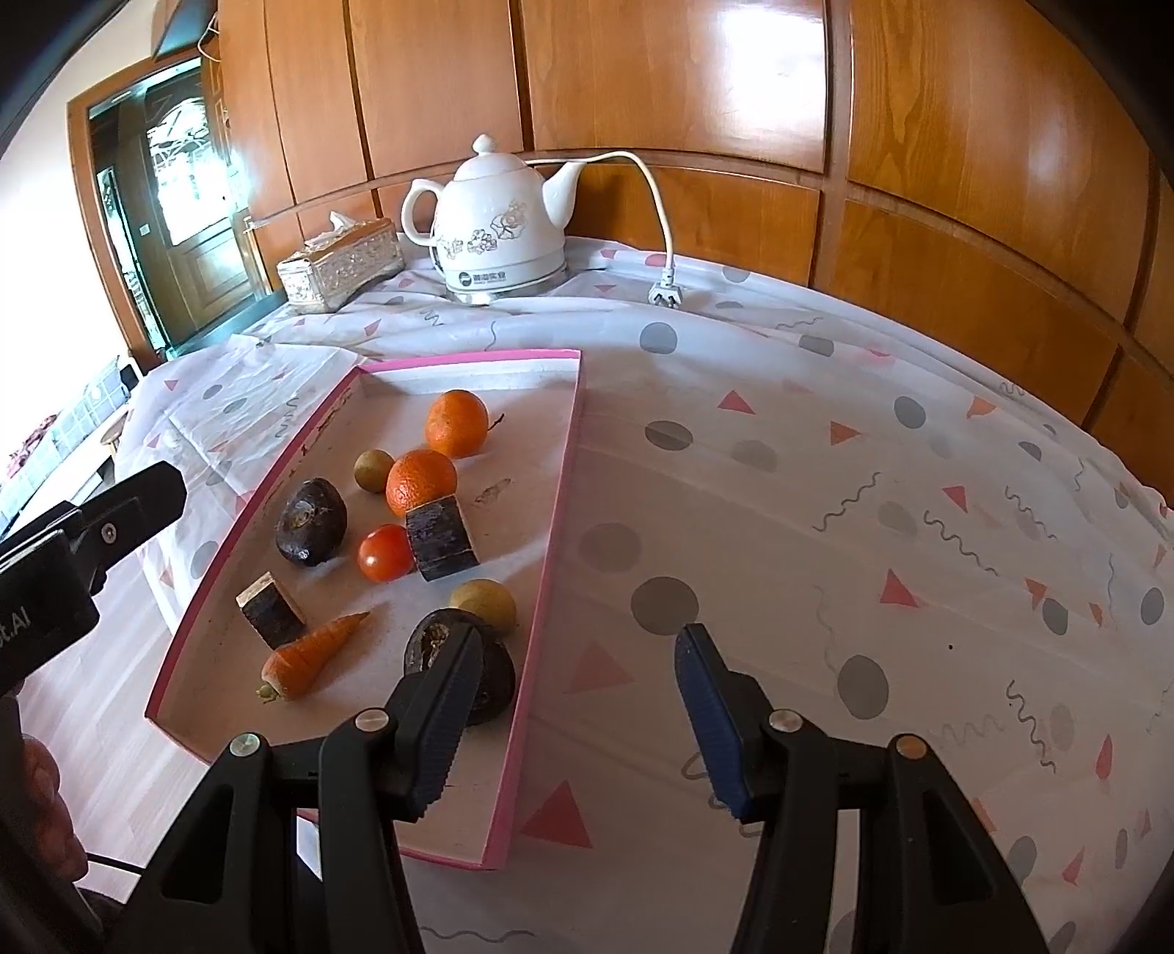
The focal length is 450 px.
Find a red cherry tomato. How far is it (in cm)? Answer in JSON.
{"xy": [386, 553], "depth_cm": 19.5}
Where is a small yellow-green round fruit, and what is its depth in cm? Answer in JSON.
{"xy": [375, 469], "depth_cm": 24.2}
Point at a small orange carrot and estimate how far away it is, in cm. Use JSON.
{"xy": [312, 654], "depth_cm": 17.0}
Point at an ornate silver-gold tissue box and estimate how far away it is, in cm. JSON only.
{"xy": [342, 267], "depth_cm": 51.2}
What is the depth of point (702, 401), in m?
0.300
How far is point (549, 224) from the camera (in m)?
0.415
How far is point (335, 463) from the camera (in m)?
0.279
